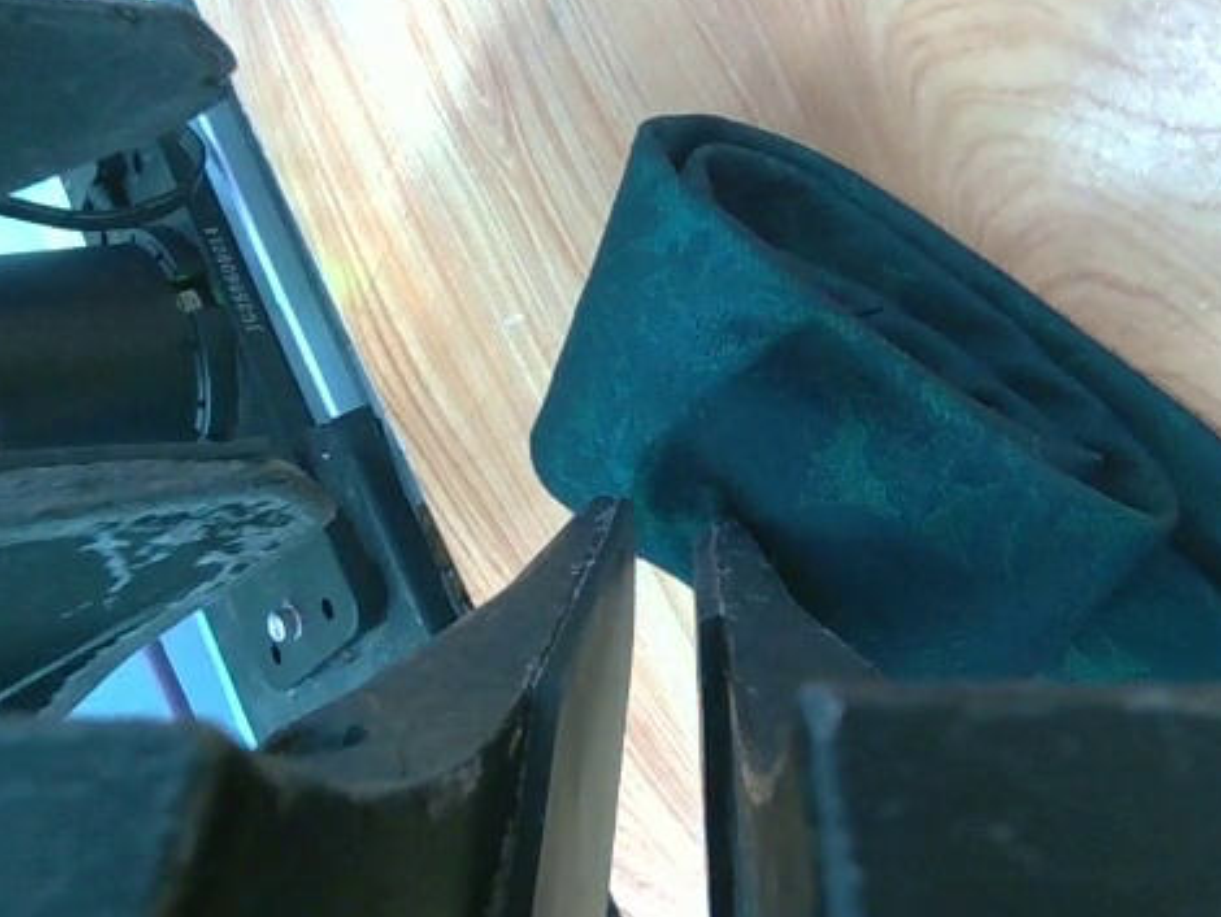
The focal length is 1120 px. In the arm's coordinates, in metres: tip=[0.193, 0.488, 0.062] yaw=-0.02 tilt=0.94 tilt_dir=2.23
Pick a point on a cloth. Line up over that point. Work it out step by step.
Cloth: at (819, 383)
Going straight down, the gripper lands at: (848, 460)
Offset right in the picture ~ 0.024 m (measured in the arm's xy plane; from this camera angle, the point appears left of the landing spot)
Offset up in the picture ~ 0.021 m
Picture right, in the arm's axes = (cos(yaw), sin(yaw)) = (cos(-0.02), sin(-0.02)) = (1.000, -0.020)
Picture up, in the arm's axes = (-sin(yaw), cos(yaw)) = (0.020, 1.000)
Move = offset right * picture right + offset up * picture up = 0.024 * (1.000, -0.020) + 0.021 * (0.020, 1.000) = (0.024, 0.021) m
Target = tip + move = (0.193, 0.488) + (0.024, 0.021) = (0.217, 0.509) m
Distance to move = sqrt(0.024**2 + 0.021**2) = 0.032 m
Lined up already (within 0.02 m)? 0.032 >= 0.02, so no
